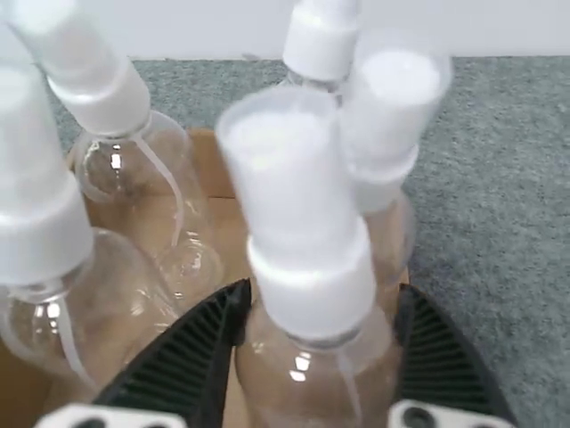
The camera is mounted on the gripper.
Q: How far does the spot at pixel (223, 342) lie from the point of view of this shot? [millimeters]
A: roughly 103 mm
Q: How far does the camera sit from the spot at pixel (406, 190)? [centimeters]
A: roughly 24.3 cm
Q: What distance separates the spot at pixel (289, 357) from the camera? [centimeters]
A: roughly 9.6 cm
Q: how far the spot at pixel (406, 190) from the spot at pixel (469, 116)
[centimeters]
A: roughly 8.7 cm
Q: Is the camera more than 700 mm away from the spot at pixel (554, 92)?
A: no
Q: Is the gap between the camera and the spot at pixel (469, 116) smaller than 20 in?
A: yes
